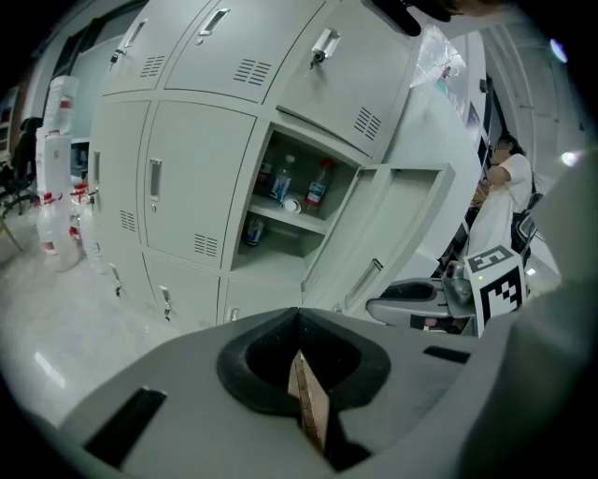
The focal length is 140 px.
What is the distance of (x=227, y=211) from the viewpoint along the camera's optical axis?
32.5cm

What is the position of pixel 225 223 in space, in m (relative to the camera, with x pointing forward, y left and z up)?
(0.338, 0.188, 0.042)

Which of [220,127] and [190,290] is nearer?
[220,127]

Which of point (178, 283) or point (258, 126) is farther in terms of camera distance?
point (178, 283)

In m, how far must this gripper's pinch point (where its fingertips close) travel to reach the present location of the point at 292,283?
0.39

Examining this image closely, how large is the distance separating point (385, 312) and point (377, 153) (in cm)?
36.5

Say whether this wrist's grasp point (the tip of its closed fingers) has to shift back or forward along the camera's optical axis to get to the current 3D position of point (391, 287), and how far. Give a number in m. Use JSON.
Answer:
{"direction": "forward", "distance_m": 0.071}

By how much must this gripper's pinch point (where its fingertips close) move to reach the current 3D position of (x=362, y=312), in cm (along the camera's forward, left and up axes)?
(6.9, -8.3, -5.1)

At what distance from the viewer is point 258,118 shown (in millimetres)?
237

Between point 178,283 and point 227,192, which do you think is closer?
point 227,192

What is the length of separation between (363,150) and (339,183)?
192mm

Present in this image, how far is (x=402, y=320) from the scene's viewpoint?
127 millimetres

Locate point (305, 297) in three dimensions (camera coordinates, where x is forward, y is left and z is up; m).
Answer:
(0.448, -0.021, -0.191)

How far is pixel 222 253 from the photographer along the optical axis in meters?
0.38

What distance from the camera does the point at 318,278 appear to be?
0.41 meters

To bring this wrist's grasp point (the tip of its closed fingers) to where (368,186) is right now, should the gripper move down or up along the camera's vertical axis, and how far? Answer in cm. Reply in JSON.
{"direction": "up", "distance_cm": 17.1}

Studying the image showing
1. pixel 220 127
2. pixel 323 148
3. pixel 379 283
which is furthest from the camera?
pixel 323 148

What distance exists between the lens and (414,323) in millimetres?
116

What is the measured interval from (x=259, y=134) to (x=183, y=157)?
18.5 cm

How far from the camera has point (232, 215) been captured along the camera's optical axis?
0.33 meters

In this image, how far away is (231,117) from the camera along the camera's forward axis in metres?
0.23

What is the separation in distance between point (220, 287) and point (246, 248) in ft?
0.58

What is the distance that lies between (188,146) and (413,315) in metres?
0.49

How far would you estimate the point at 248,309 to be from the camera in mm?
497

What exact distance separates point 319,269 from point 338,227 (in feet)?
0.46

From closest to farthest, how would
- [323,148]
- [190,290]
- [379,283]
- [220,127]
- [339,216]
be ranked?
[379,283] < [220,127] < [323,148] < [339,216] < [190,290]

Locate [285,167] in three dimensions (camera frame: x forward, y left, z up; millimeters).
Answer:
(467, 47, 254)
